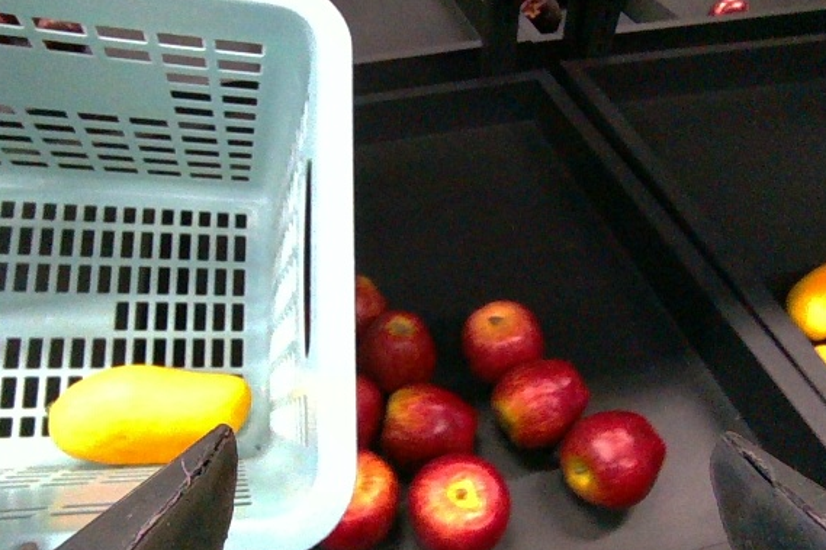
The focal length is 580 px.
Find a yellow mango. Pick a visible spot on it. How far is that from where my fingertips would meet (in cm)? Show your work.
Where the fingertips would meet: at (471, 450), depth ~ 10.0 cm
Yellow mango: at (148, 411), depth ~ 34.7 cm
Ahead = object depth - fingertip depth = 34.7 - 10.0 = 24.7 cm
Right of the fingertips ~ -17.5 cm
Down from the fingertips ~ 3.2 cm
Total distance = sqrt(ahead**2 + right**2 + down**2) = sqrt(24.7**2 + (-17.5)**2 + 3.2**2) = 30.4 cm
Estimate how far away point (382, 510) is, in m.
0.421
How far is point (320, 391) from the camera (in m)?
0.234
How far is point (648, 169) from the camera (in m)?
0.700
